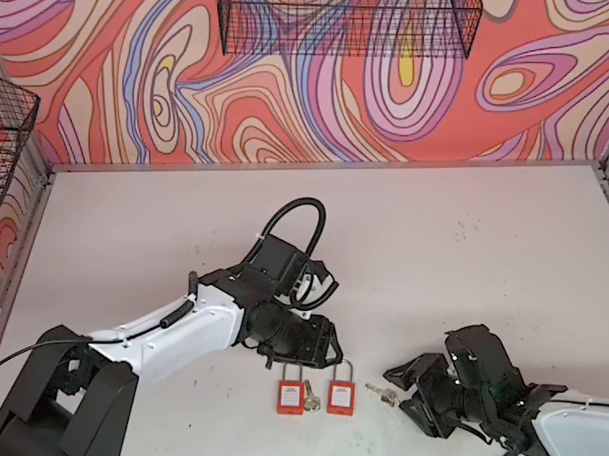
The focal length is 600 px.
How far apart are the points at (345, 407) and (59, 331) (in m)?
0.507
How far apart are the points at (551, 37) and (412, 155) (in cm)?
34.8
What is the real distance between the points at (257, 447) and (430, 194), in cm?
61.4
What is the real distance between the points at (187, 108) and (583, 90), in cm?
77.5
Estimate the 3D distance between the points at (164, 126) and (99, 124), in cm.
12.8
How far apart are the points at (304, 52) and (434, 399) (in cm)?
64.7
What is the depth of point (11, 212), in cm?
116.9
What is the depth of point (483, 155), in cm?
127.9
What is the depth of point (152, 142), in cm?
122.7
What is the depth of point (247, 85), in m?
1.141
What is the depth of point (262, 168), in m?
1.283
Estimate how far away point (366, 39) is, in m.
1.077
